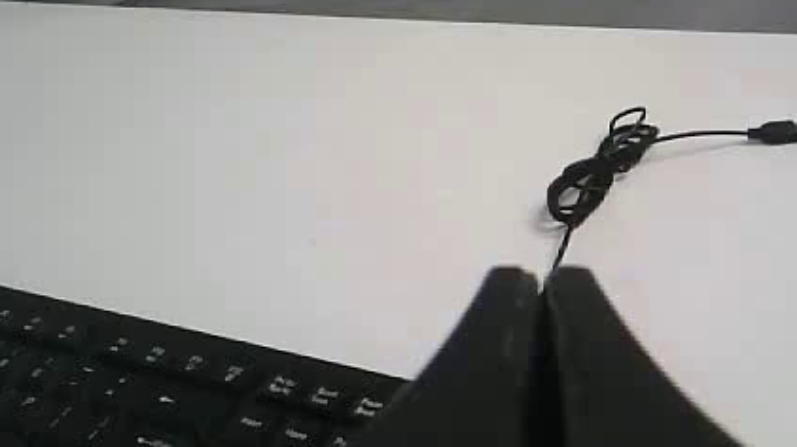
1. In which lateral direction, left or right, does the keyboard at (97, 438) sit relative to the gripper?
left
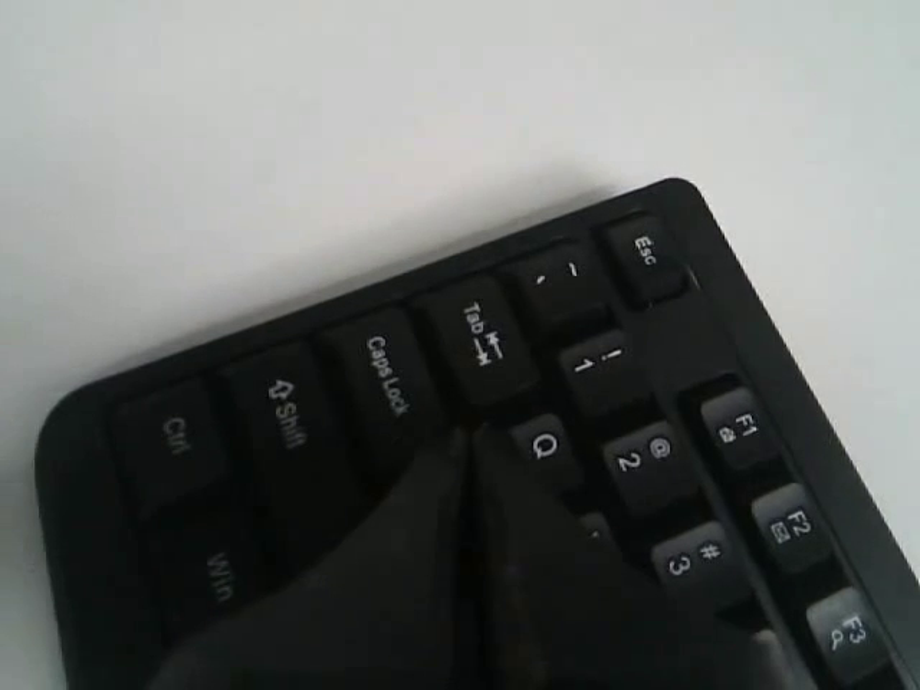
2. In which lateral direction, left or right, does the keyboard at (608, 334) sit relative to the gripper?
right
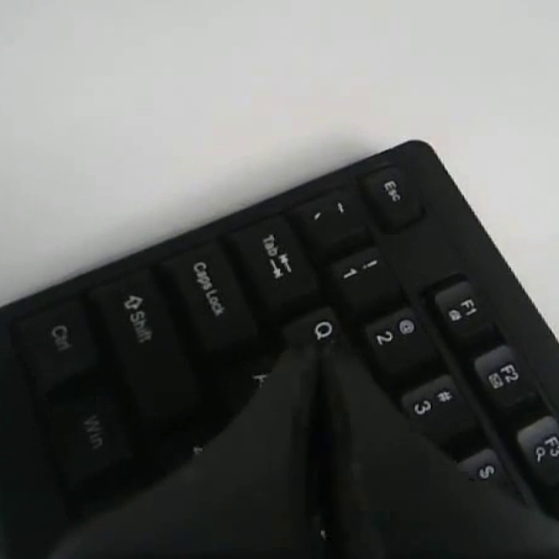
3. In which lateral direction, left or right, does the keyboard at (104, 379) sit relative to the gripper?
left
